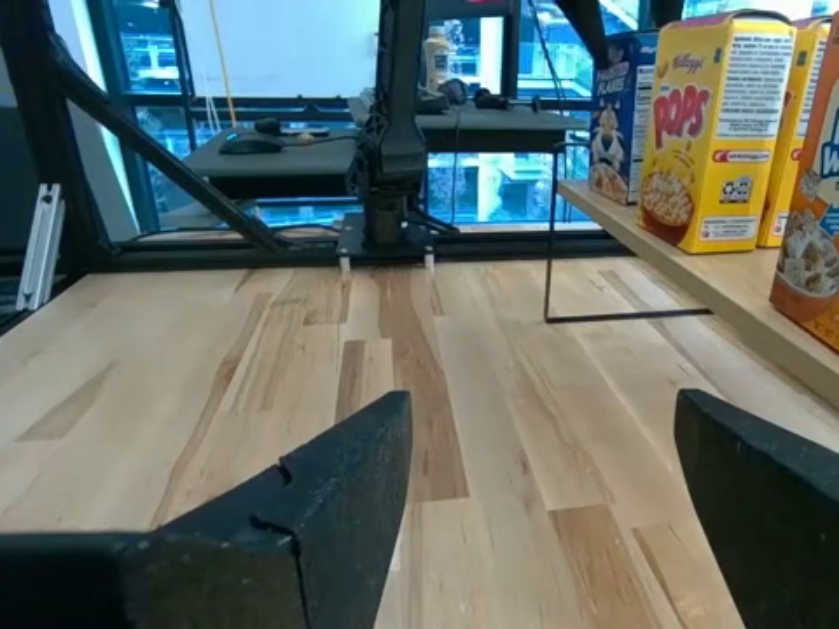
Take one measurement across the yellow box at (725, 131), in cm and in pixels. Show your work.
Real size ≈ 7.7 cm
Edges: (648, 122), (775, 138)
Size in the image = √((775 - 648)² + (138 - 122)²) = 128 px
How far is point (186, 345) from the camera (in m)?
0.522
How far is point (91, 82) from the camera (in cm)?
62.5
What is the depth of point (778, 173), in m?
0.323
